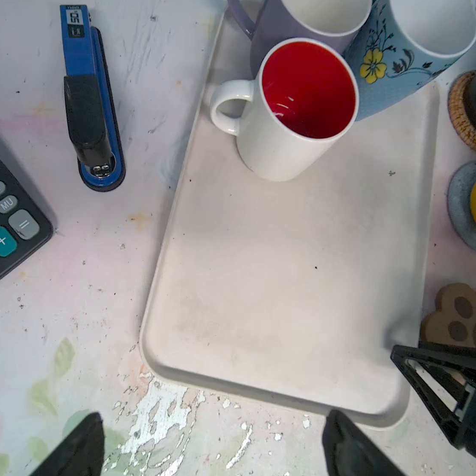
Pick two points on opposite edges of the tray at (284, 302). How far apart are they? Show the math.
Actual size ≈ 28.0 cm
Edge pixels: (176, 190), (426, 252)
Size in pixels = √((426 - 176)² + (252 - 190)²) = 258 px
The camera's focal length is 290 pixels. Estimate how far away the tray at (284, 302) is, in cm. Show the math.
Depth = focal length × actual size / size in pixels = 290 × 28.0 / 258 = 31.5 cm
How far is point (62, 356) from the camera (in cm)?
25.3
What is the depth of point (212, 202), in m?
0.288
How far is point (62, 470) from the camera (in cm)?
6.9
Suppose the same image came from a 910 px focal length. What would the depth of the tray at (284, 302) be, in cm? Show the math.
Depth = focal length × actual size / size in pixels = 910 × 28.0 / 258 = 98.8 cm
